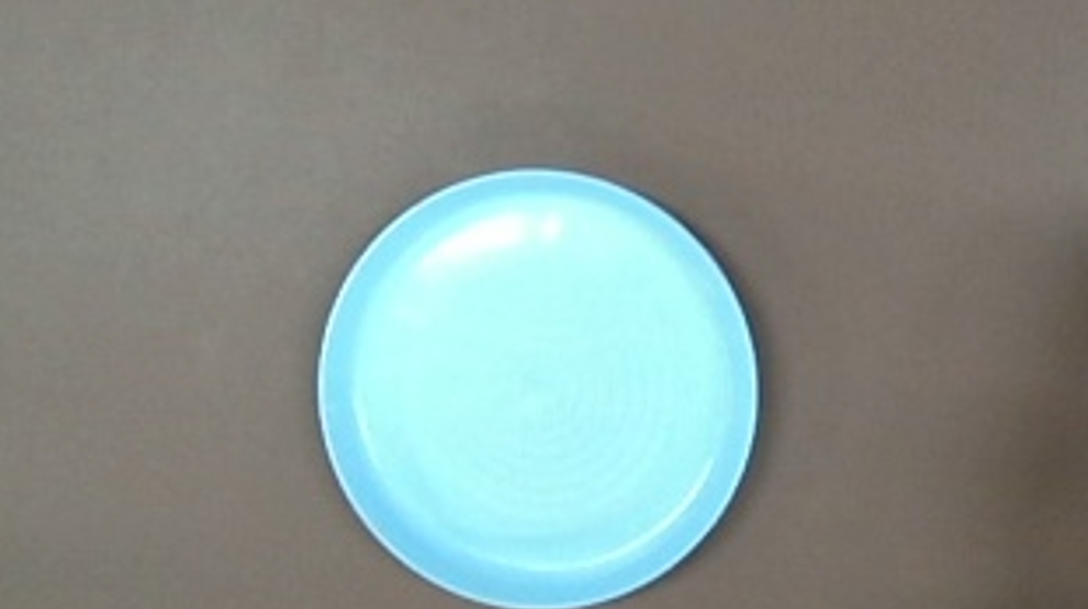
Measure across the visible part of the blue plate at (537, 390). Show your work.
Actual size ~ 18.7 cm
Edge pixels: (320, 390), (760, 390)
Apparent size = 760 - 320 = 440 px
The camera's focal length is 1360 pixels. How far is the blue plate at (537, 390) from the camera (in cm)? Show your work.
Depth = focal length * actual size / apparent size = 1360 * 18.7 / 440 = 57.8 cm
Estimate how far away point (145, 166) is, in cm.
57.8
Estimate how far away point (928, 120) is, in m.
0.567
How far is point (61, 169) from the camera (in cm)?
57.9
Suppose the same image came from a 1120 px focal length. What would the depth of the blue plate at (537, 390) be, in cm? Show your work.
Depth = focal length * actual size / apparent size = 1120 * 18.7 / 440 = 47.6 cm
